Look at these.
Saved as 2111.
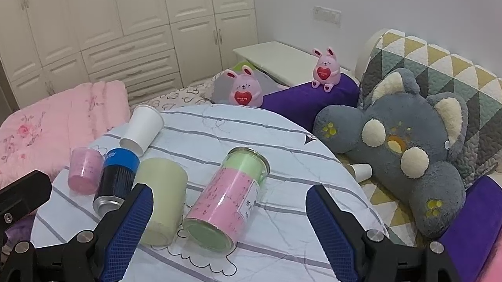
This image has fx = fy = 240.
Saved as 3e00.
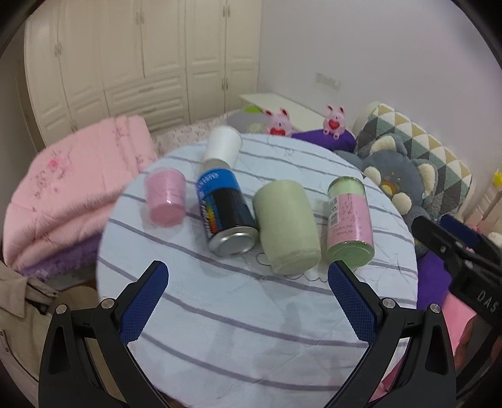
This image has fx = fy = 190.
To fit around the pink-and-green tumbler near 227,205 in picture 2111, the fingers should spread 2.4 inches.
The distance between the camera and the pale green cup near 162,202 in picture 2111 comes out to 11.1 inches.
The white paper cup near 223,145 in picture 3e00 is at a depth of 13.0 inches.
